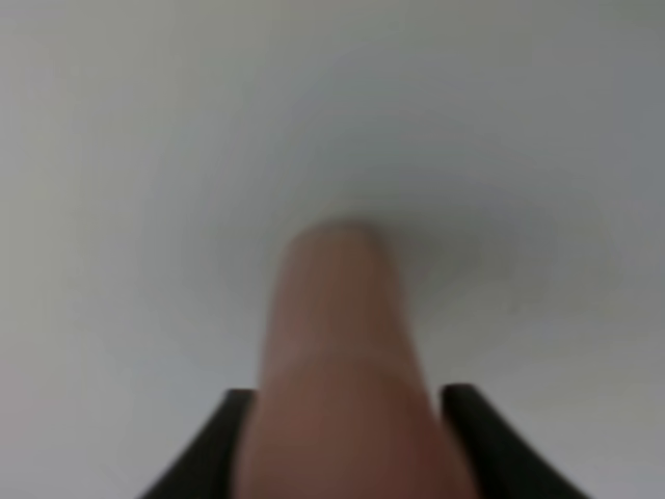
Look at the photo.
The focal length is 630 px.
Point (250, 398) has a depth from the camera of 11.2 cm.
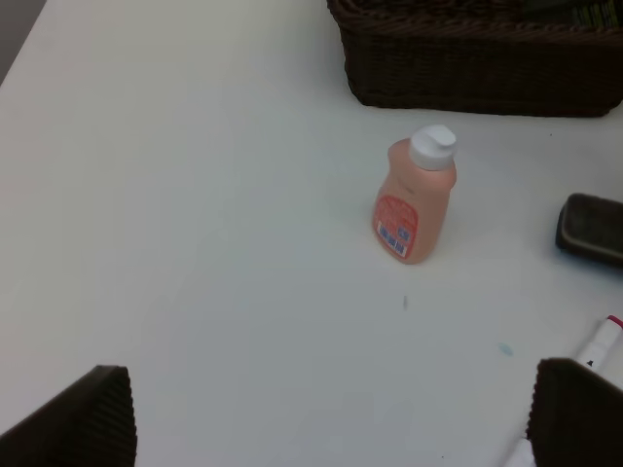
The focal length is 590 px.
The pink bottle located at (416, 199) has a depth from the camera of 37.8 cm.
